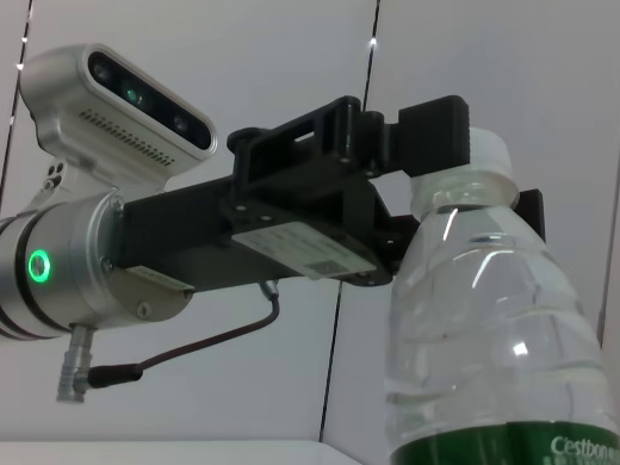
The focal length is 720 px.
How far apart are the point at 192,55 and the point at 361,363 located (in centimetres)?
40.1

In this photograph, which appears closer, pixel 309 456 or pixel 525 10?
pixel 525 10

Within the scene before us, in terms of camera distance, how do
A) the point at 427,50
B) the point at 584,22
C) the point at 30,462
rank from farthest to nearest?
the point at 427,50 > the point at 30,462 > the point at 584,22

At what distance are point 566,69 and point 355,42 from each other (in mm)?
333

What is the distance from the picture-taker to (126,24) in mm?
776

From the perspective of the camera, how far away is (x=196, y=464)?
0.767 metres

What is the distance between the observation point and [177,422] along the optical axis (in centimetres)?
82.3

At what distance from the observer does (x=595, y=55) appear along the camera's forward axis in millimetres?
603

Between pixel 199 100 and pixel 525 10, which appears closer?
pixel 525 10

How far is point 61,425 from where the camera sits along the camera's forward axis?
0.768 m

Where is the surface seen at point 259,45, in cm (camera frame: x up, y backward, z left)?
(21.8, -84.3, 5.9)

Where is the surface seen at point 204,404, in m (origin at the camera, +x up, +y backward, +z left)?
(-0.197, -0.835, 0.120)

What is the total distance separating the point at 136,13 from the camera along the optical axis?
78.0 centimetres

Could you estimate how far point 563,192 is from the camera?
615 mm

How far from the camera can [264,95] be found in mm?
848

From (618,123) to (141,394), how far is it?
555 mm

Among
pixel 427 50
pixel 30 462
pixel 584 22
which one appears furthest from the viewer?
pixel 427 50

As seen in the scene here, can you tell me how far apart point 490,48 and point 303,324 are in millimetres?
391

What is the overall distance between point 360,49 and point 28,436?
0.580 metres

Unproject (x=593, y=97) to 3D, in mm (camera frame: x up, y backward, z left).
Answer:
(113, -600, -237)

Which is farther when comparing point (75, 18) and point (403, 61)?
point (403, 61)

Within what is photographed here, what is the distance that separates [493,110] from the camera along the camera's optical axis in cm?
70.5

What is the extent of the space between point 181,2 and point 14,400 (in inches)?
17.80
